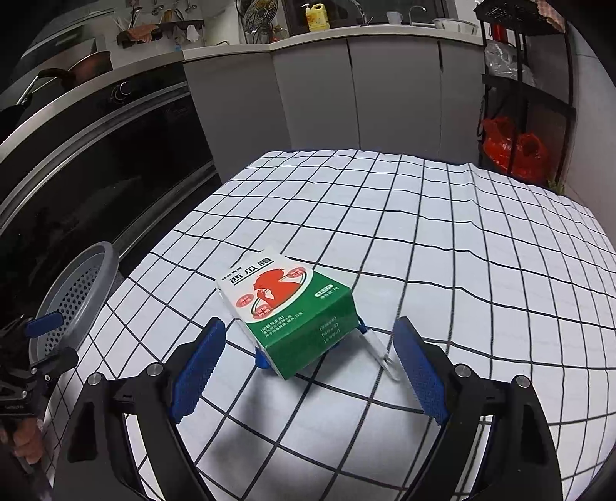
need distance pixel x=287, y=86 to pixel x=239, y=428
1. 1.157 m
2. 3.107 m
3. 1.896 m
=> 1. 1.157 m
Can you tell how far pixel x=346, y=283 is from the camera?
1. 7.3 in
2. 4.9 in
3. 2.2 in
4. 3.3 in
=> 1. 7.3 in
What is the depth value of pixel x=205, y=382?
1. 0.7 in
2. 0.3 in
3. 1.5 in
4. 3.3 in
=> 4. 3.3 in
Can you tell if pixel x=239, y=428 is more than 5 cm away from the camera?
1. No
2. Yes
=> 2. Yes
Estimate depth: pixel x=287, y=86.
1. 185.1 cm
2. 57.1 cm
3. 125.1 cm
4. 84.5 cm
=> 4. 84.5 cm
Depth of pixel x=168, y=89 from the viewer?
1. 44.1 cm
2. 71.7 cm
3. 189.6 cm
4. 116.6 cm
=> 1. 44.1 cm
